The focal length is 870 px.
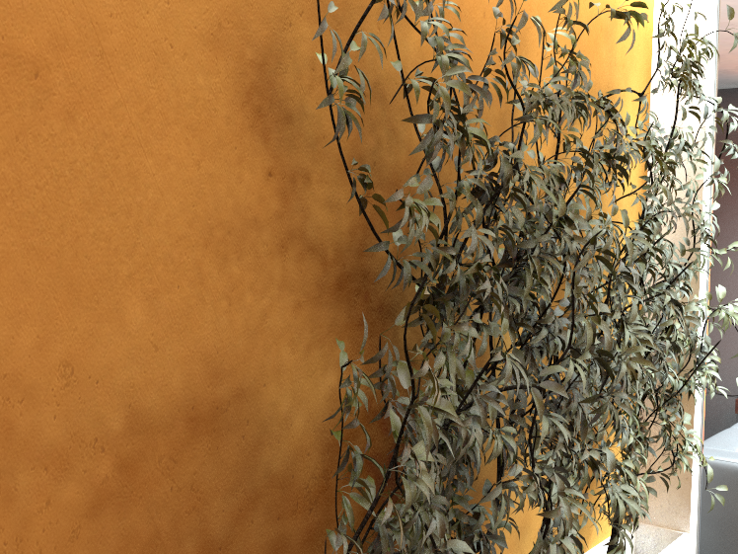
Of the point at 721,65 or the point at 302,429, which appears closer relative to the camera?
the point at 302,429

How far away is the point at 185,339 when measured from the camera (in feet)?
5.84

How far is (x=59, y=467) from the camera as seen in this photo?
154cm

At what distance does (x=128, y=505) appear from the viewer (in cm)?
168

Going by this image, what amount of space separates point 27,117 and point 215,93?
46cm

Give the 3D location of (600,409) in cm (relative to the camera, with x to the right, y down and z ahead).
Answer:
(59, 34, 231)

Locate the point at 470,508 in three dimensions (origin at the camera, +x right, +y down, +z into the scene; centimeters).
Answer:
(27, 63, 242)

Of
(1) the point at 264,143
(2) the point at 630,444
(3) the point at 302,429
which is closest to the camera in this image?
(1) the point at 264,143

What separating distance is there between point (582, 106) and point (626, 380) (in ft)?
2.70

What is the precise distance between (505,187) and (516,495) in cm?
108

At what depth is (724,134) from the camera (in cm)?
700

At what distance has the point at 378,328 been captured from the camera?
2.36m

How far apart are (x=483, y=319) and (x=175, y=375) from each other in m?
1.34

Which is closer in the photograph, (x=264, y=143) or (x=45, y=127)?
(x=45, y=127)

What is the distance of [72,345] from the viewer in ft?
5.09

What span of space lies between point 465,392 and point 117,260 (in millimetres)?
1016

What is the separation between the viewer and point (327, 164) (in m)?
2.14

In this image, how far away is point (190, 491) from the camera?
5.96ft

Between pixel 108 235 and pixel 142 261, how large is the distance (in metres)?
0.10

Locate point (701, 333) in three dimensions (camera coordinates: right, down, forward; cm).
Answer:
(151, 25, 409)

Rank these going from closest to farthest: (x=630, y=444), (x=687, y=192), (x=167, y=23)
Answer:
(x=167, y=23) < (x=630, y=444) < (x=687, y=192)

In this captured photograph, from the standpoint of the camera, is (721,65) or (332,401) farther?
(721,65)

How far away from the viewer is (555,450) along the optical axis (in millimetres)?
2226
